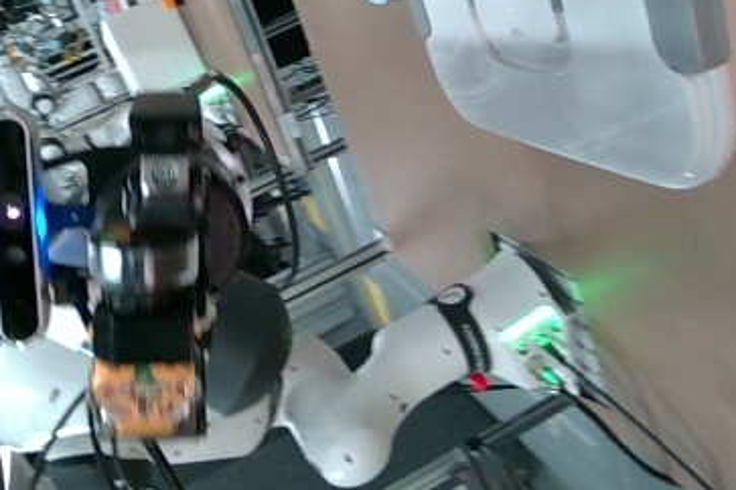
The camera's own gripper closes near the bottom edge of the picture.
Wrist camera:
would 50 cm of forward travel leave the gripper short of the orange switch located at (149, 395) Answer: no
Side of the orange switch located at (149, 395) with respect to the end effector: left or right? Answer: The answer is left.
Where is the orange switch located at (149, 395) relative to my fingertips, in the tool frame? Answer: Shift 5.6 cm left, 6.0 cm down and 19.6 cm forward.
